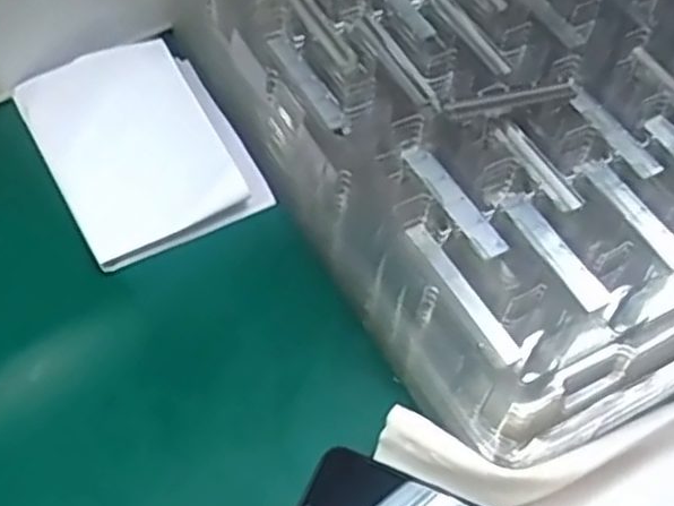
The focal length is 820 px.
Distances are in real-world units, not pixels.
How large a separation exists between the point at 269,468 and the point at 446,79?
0.842 feet

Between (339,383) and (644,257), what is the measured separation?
0.175 m

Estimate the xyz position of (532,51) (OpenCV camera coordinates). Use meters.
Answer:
(0.125, -0.128, 0.527)

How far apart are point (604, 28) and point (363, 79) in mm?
169

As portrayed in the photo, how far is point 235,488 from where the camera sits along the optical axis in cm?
39.6

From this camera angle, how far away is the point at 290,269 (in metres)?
0.476

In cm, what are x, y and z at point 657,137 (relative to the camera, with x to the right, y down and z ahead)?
(19.2, -6.9, 48.3)

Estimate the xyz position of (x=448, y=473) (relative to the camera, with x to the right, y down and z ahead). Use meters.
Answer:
(0.053, 0.105, 0.382)

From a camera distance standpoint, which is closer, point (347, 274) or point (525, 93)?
point (347, 274)

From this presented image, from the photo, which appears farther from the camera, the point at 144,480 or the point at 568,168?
the point at 568,168

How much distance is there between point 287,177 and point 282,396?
13.7cm

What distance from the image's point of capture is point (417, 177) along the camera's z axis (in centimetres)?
45.8

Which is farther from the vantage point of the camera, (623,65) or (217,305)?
(623,65)

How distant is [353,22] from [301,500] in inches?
12.06

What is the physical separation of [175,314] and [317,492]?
0.430 feet

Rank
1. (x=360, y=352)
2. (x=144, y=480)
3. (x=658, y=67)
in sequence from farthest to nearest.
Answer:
(x=658, y=67) > (x=360, y=352) > (x=144, y=480)

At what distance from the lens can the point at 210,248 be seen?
48.4cm

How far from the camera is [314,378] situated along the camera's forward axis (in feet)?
1.423

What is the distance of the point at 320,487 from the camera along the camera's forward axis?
1.284 feet

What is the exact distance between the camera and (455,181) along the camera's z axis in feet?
1.479

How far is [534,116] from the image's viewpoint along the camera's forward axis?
482mm

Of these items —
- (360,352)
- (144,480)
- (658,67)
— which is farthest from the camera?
(658,67)

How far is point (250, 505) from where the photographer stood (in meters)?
0.391
